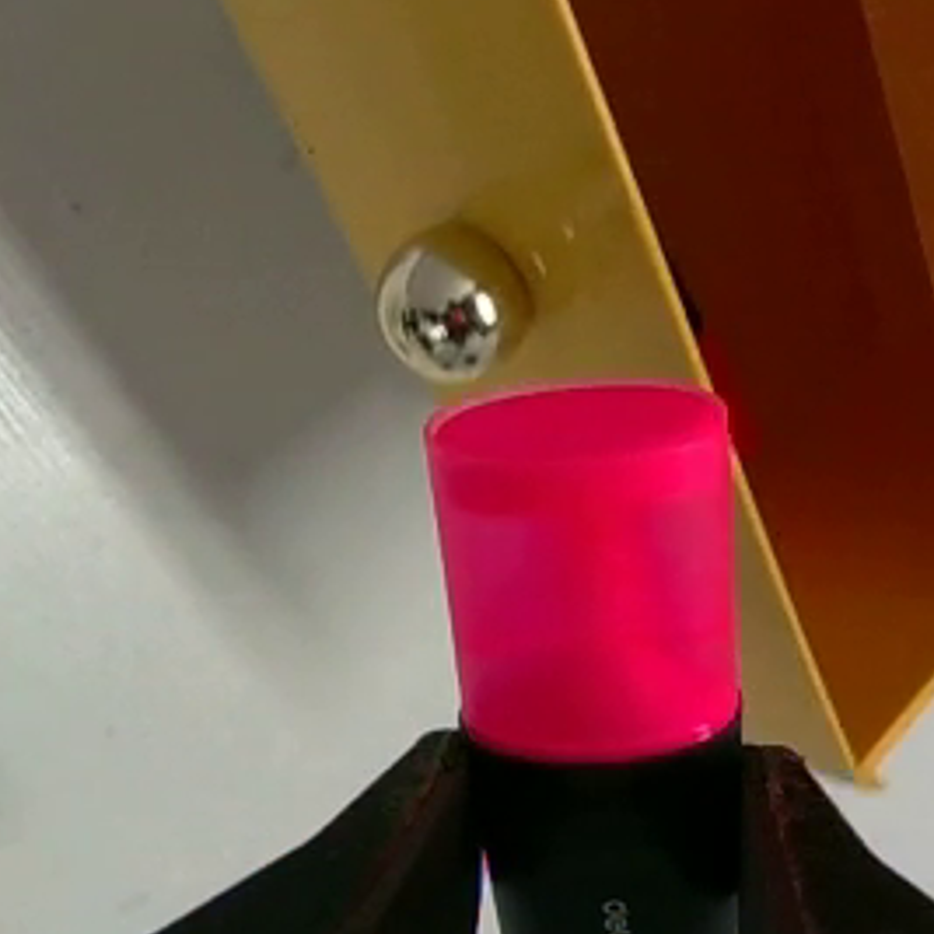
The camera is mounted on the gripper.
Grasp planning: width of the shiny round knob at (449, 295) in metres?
0.022 m
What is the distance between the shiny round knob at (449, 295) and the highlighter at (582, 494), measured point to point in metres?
0.092 m
